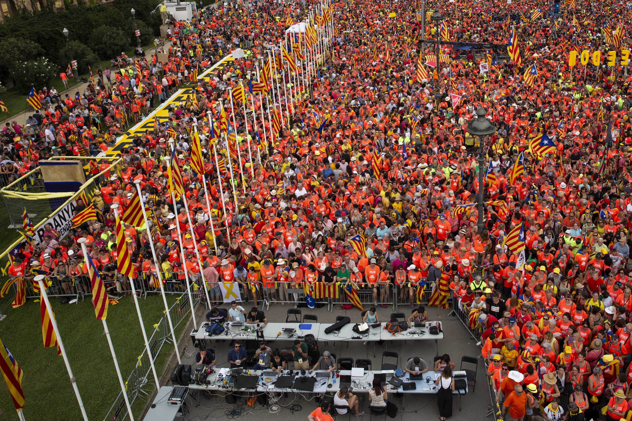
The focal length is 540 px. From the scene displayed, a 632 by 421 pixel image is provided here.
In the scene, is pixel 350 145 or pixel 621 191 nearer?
pixel 621 191

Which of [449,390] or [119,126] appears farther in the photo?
[119,126]

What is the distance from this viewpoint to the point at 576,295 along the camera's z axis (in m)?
13.5

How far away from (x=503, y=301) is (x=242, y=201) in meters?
10.3

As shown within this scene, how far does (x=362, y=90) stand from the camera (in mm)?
30422

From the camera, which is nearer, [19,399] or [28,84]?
[19,399]

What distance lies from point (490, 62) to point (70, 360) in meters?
29.2

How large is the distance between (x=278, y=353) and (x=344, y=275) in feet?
10.8

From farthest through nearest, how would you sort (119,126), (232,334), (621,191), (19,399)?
(119,126) > (621,191) > (232,334) > (19,399)

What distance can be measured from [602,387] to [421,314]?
4309mm

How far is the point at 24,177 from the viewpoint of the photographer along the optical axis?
2397 cm

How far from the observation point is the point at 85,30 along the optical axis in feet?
171

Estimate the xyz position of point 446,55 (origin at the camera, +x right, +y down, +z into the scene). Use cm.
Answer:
(863, -1021, 3556)

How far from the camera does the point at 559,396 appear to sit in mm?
10938

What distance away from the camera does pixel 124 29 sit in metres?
57.0

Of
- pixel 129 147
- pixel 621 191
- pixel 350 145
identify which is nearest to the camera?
pixel 621 191

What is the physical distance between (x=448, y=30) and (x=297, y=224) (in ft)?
119

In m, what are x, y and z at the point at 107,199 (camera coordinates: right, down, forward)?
(-8.22, -0.45, 21.20)

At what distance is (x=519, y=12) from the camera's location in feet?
171

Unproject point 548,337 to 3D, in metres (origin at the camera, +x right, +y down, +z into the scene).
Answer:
(4.94, 2.70, 11.47)

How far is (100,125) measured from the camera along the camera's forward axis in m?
31.3

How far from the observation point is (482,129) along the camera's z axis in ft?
42.3

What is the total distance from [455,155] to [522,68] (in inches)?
676
